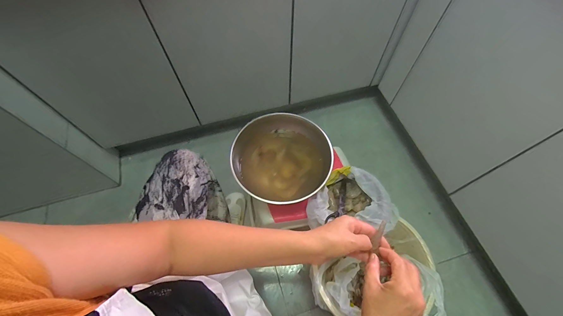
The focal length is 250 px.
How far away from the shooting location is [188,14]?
0.811 metres

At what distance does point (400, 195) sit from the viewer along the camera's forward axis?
3.446ft

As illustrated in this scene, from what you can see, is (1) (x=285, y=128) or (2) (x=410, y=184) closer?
(1) (x=285, y=128)

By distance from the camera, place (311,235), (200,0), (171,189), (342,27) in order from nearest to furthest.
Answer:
(311,235) → (171,189) → (200,0) → (342,27)

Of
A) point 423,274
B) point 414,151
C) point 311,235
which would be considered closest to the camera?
point 311,235

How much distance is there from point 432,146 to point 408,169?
132 mm

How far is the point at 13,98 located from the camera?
0.703 metres

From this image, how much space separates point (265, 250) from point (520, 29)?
947 millimetres

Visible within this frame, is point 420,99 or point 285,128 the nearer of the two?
point 285,128

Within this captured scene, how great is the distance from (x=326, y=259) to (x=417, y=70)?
2.752 feet

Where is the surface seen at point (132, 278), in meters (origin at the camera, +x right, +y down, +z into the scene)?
(-0.168, 0.137, 0.280)

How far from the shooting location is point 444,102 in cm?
91.7

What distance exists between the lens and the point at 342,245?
348 mm

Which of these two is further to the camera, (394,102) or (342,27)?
(394,102)

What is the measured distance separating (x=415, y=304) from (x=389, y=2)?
0.878 metres

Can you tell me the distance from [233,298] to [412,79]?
0.943 m

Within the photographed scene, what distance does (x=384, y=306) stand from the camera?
31.2cm

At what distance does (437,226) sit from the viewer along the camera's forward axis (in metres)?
0.943

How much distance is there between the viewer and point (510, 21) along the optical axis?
2.357 ft

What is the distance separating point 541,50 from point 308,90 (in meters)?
0.717

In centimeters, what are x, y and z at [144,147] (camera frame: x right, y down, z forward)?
(-58.4, -4.6, 105.8)

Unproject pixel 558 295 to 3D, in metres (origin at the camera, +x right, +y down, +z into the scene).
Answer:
(0.789, 0.392, 0.708)

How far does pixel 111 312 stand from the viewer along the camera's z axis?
227 mm
